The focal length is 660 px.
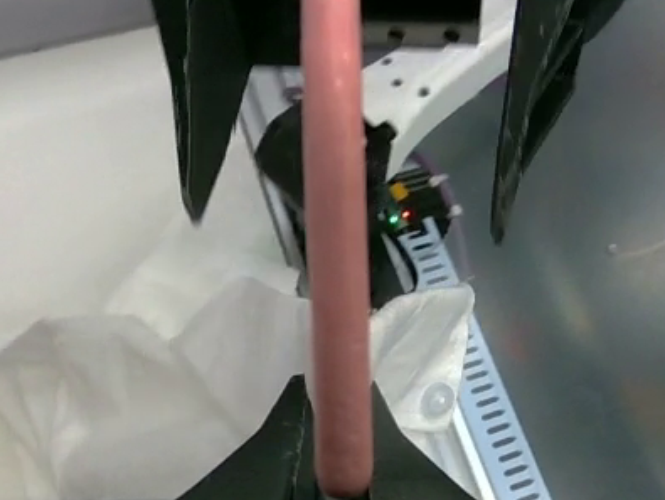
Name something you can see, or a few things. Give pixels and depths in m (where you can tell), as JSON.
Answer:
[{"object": "shirt", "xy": [152, 393], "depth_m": 0.476}, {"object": "pink hanger", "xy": [337, 191]}]

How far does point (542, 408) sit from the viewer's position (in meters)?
0.505

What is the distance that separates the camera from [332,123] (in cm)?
7.8

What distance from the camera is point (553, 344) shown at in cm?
52.9

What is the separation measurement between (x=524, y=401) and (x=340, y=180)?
0.471 meters

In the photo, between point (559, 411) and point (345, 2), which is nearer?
point (345, 2)

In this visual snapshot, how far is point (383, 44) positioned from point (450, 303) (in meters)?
0.109

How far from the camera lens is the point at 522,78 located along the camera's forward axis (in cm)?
18.6

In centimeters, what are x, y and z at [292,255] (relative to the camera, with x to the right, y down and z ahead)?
(-3.4, 0.5, 55.3)

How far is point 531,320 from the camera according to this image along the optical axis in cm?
53.8

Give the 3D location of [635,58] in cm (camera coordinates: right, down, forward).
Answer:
(30.0, -18.9, 66.7)

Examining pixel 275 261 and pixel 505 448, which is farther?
pixel 275 261

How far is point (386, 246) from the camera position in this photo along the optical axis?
0.556 metres

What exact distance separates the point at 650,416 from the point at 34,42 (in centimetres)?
67.0

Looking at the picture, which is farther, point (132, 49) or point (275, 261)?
point (132, 49)

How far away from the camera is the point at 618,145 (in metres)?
0.619

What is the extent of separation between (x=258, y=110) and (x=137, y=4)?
0.620 feet

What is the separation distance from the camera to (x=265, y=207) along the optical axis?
0.573 meters
